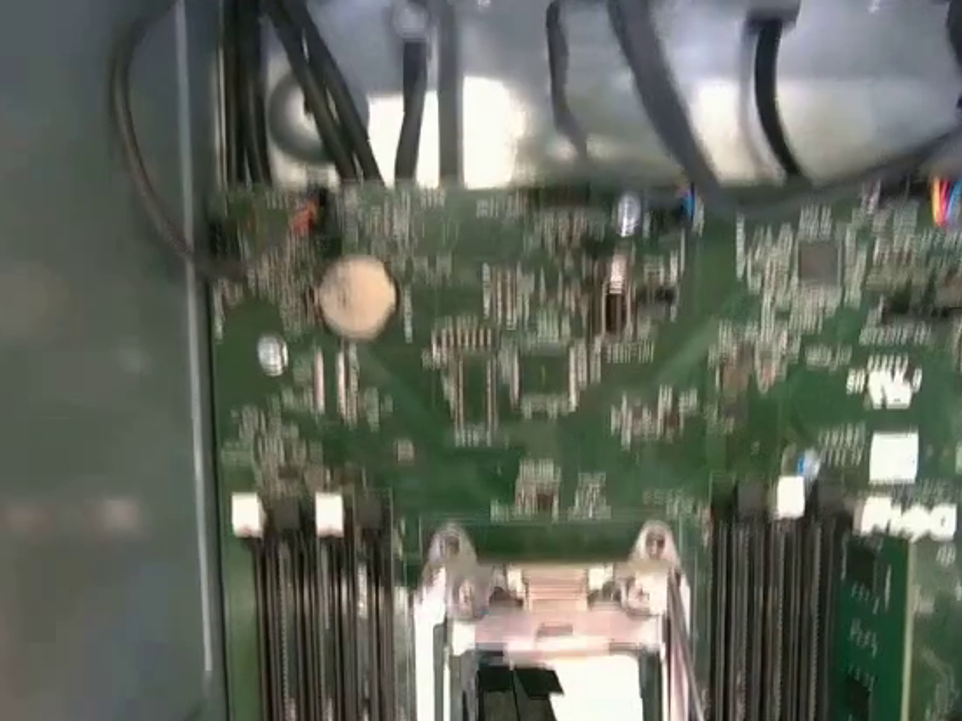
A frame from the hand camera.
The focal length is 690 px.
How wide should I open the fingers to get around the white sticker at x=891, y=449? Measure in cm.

1.3

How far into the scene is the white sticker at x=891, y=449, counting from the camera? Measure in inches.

7.5

